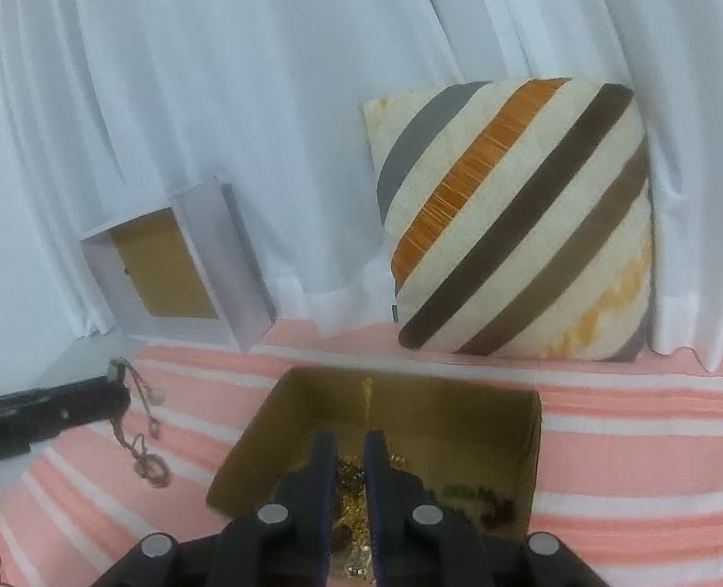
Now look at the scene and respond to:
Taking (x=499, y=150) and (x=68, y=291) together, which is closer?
(x=499, y=150)

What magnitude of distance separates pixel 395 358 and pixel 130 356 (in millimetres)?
647

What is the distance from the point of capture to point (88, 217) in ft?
2.535

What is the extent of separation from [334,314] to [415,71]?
1.339 ft

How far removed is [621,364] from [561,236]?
20.9 centimetres

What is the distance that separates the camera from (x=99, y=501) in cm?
39.7

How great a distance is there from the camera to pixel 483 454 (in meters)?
0.376

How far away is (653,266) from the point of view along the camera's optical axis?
394 mm

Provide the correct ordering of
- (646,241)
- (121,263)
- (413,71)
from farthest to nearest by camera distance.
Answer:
(121,263)
(413,71)
(646,241)

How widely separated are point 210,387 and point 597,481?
595 mm

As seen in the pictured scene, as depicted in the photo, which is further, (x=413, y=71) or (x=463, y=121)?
(x=413, y=71)

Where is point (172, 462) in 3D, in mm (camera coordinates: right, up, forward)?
(-273, -237, 455)

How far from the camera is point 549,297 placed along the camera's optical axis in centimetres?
43.7

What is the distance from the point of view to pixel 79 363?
0.829 meters

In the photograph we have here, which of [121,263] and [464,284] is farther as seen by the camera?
[121,263]

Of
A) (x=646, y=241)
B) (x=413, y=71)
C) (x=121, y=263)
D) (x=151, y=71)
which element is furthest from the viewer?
(x=121, y=263)

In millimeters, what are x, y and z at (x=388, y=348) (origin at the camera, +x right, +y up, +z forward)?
(43, -88, 596)

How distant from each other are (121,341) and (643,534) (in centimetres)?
113.6

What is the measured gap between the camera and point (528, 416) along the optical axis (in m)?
0.343

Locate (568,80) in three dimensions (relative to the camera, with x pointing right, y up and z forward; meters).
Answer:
(0.264, 0.281, 0.376)

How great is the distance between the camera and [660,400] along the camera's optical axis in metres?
0.362

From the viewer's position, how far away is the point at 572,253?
411mm

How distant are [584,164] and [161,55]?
71.0 centimetres
